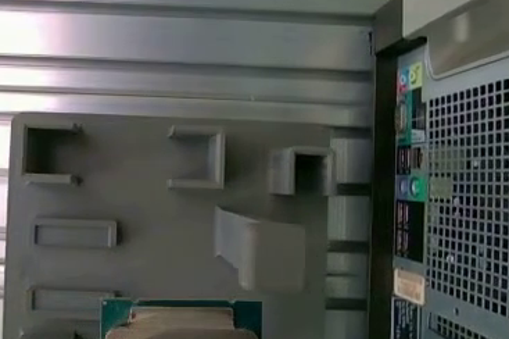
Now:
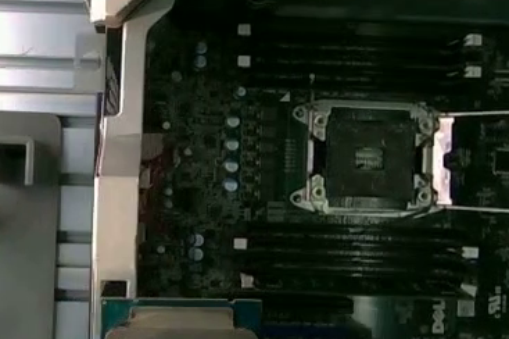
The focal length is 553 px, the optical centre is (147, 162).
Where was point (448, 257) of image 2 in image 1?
out of view
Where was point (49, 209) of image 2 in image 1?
[318, 218]
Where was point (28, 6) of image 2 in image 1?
[293, 18]
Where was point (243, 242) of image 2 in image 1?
out of view
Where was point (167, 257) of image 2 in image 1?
hidden
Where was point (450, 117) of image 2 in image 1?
out of view
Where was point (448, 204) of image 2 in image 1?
out of view
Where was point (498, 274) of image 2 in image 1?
out of view
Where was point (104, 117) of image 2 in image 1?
out of view
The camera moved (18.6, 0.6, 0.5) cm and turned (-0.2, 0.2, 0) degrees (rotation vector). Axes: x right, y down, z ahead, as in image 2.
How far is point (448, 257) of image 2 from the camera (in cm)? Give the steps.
In image 1: out of view, so can't triangulate
Depth ≈ 35.5 cm
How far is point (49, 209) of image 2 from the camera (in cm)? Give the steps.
In image 1: (318, 218)
Lens distortion: small
Without the rotation = (318, 218) rotated by (0.2, -0.2, 0) degrees = (316, 216)
Disparity in x = 316 - 49 = 267 px
Pixels from centre = 316 - 147 = 169 px
Depth = (focal length × move right - pixels from centre × move ahead) / disparity = (553 × 18.6 - 169 × 0.5) / 267 = (10285.8 - 84.5) / 267 = 10201.3 / 267 = 38.2 cm
